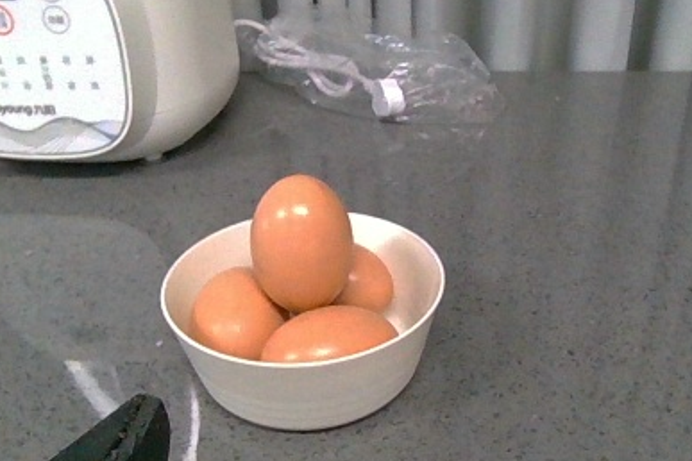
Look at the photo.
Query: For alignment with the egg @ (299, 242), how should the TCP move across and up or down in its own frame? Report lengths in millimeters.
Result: 42 millimeters left; 65 millimeters down
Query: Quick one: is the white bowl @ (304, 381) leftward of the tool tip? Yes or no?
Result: yes
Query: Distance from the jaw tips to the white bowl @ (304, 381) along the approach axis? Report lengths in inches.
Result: 4.9 inches
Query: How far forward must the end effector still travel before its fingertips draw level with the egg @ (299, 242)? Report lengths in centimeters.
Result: 16.7 centimeters
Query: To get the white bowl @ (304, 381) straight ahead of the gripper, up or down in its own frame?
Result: down
